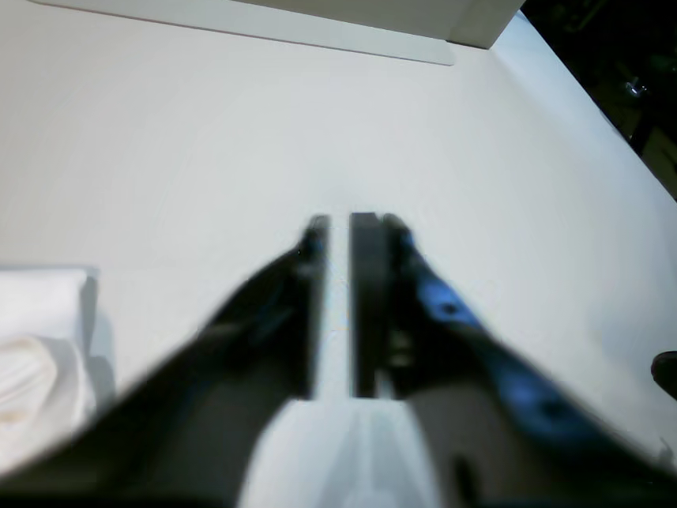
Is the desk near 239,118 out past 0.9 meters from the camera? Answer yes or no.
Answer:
No.
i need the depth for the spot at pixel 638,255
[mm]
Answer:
The depth is 527 millimeters.
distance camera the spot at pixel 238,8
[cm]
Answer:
About 51 centimeters.
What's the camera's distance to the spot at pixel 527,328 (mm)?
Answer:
Close to 389 millimeters.
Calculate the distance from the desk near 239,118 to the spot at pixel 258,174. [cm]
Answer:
They're about 7 centimeters apart.
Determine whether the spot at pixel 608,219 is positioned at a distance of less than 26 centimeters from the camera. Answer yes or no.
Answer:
No.
